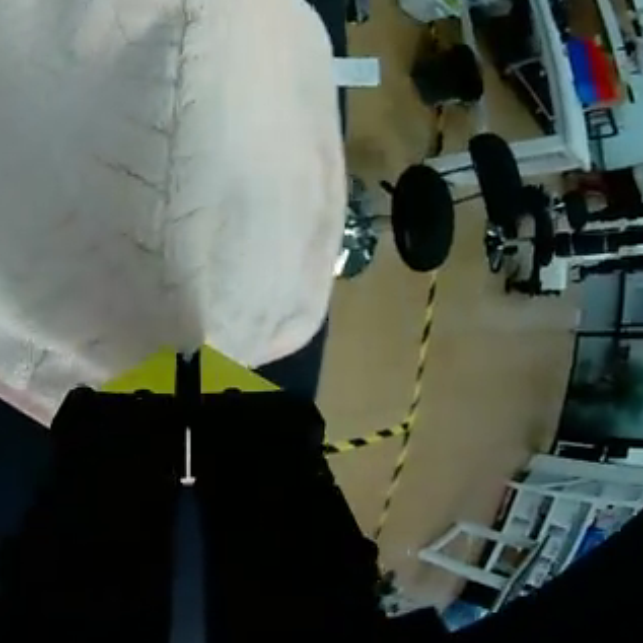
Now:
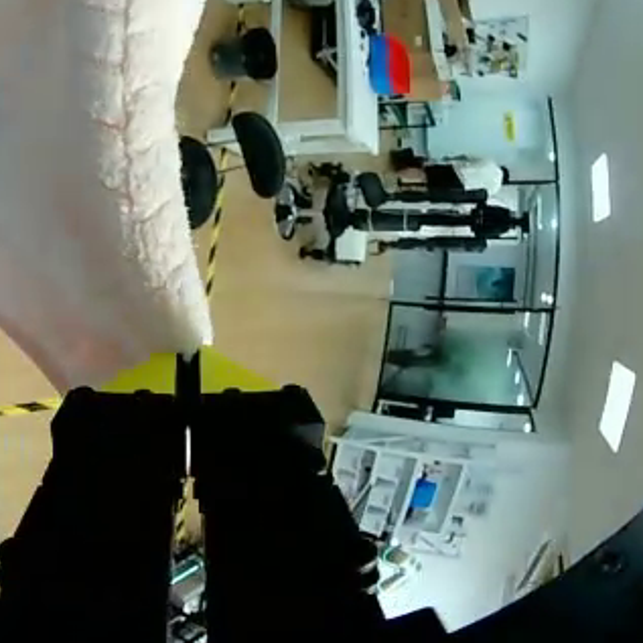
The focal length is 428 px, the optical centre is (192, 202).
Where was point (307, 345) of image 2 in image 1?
[500, 388]
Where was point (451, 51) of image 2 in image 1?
[630, 47]
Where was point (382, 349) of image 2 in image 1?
[566, 386]
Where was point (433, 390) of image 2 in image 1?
[610, 428]
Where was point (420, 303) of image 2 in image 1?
[605, 332]
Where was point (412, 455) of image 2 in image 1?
[588, 499]
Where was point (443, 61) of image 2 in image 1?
[624, 60]
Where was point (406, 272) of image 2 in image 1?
[591, 300]
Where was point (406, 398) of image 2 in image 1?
[584, 438]
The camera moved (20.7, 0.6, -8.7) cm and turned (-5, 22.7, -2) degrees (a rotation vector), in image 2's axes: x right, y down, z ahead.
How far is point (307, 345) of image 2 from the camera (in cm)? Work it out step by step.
In image 1: (500, 388)
Lens distortion: too large to triangulate
Depth ≈ 269.6 cm
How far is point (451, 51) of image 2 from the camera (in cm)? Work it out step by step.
In image 1: (630, 47)
Lens distortion: too large to triangulate
Depth ≈ 212.4 cm
